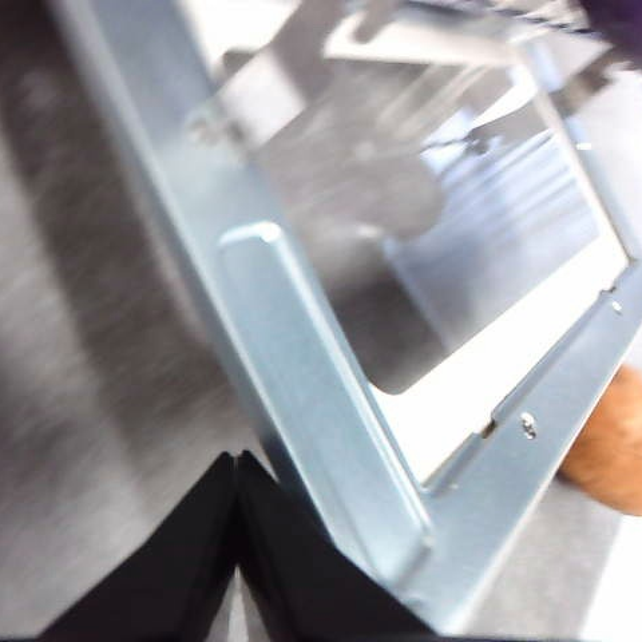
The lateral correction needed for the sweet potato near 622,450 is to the right.
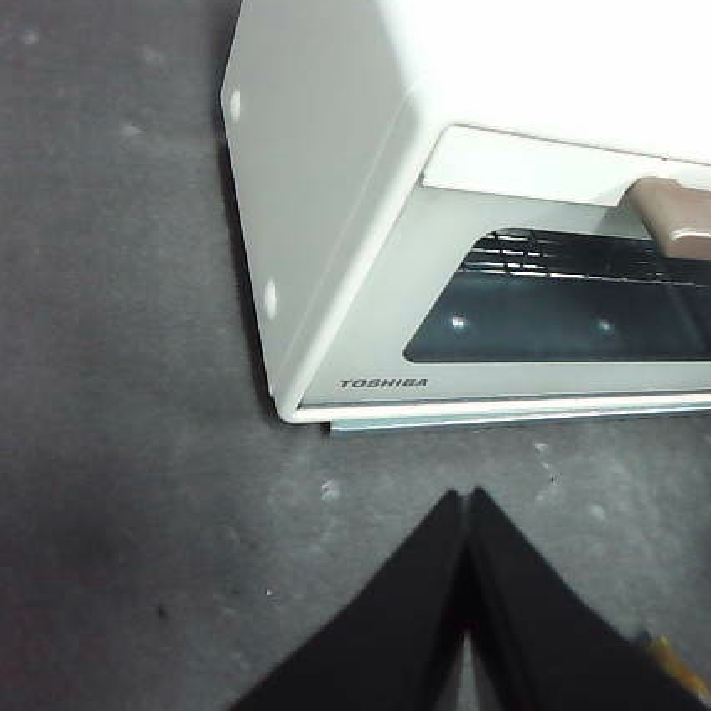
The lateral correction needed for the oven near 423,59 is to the left.
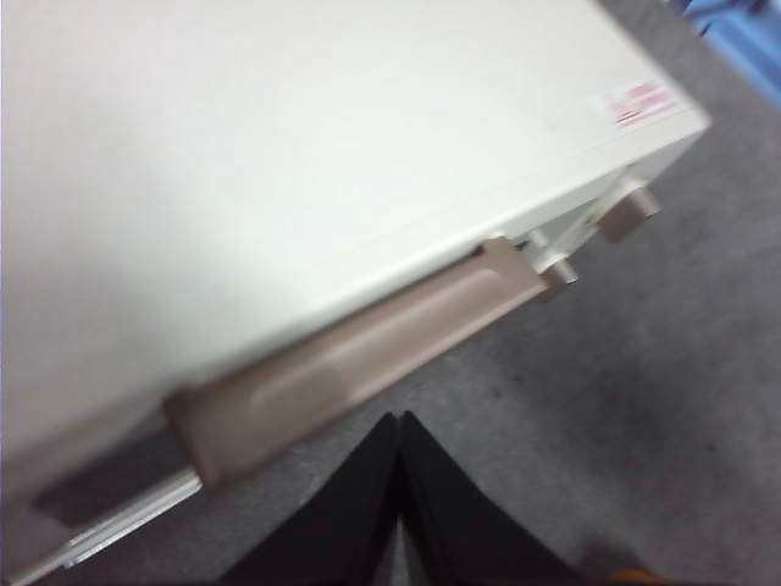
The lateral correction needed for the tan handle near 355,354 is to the left.
